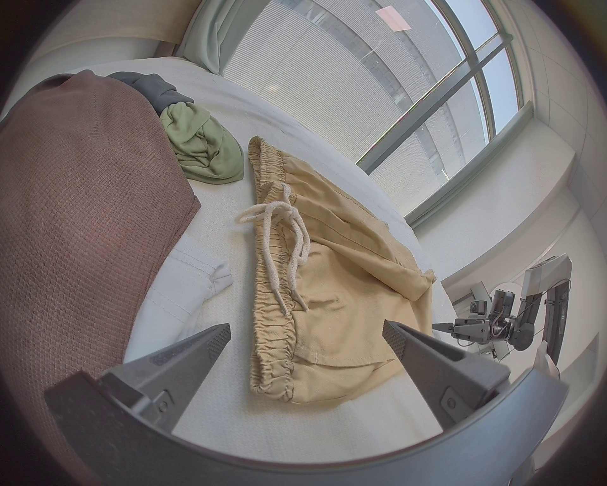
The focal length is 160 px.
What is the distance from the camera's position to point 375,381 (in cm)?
12.4

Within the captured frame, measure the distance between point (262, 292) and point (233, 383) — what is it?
63mm

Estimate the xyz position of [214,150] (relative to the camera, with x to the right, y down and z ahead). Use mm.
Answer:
(-96, -100, 149)

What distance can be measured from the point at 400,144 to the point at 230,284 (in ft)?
5.163

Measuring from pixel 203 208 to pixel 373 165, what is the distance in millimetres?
1464

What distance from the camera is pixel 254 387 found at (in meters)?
0.071

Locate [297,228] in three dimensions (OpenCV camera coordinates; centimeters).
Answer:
(-0.5, -1.4, 14.5)

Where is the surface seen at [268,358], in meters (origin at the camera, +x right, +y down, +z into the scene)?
(-0.020, 0.067, 0.083)

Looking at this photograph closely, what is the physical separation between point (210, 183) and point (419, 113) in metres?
1.590

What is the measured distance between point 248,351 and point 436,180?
2.249 metres

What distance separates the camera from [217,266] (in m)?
0.105

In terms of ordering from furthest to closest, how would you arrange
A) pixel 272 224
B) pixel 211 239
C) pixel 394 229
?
pixel 394 229 > pixel 272 224 > pixel 211 239

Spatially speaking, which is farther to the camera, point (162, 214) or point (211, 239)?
point (211, 239)

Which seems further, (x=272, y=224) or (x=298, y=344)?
(x=272, y=224)

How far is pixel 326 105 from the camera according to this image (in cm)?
94.3

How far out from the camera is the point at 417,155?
1.244 meters

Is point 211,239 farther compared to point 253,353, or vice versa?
point 211,239

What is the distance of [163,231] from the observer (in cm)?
8.6

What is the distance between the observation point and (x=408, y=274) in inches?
9.02

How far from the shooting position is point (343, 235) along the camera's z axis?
188 millimetres

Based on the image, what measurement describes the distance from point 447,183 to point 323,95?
1.617m

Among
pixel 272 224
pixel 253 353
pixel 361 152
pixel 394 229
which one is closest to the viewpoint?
pixel 253 353

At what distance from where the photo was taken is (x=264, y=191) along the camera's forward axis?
167 millimetres
